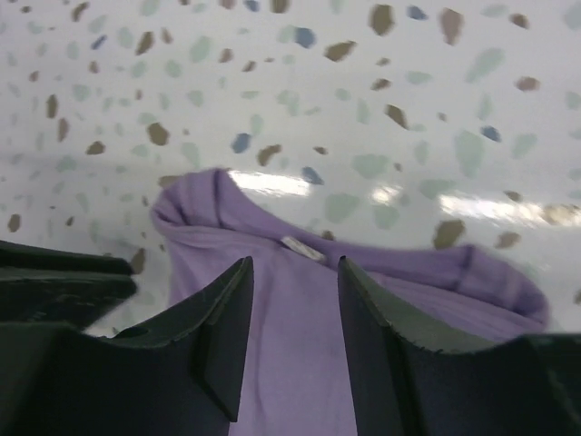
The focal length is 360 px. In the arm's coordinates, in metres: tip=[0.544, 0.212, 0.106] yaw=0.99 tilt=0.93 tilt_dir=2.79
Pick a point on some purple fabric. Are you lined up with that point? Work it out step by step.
Purple fabric: at (295, 386)
Where the gripper would land if lowered vertically: (336, 252)
Offset right in the image ≈ -0.030 m
Offset up in the image ≈ -0.093 m
Image right, in the arm's axes = (cos(yaw), sin(yaw)) = (cos(0.99), sin(0.99)) = (0.549, 0.836)
Image up, in the arm's axes = (-sin(yaw), cos(yaw)) = (-0.836, 0.549)
Move = offset right × image right + offset up × image up = -0.030 × (0.549, 0.836) + (-0.093) × (-0.836, 0.549) = (0.061, -0.076) m
Target = tip + move = (0.544, 0.212) + (0.061, -0.076) = (0.605, 0.136) m
Length of the move = √(0.061² + (-0.076)²) = 0.097 m
Lined up (within 0.02 m)? 0.097 ≥ 0.02, so no
